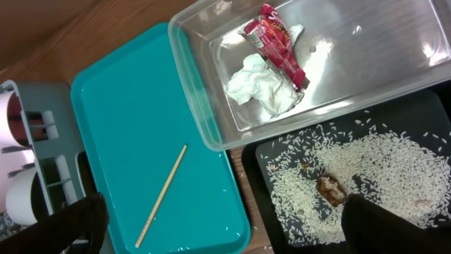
Looking at the teal tray @ (137, 124) and the black tray @ (450, 92), the one closer to the robot's fingers is the black tray.
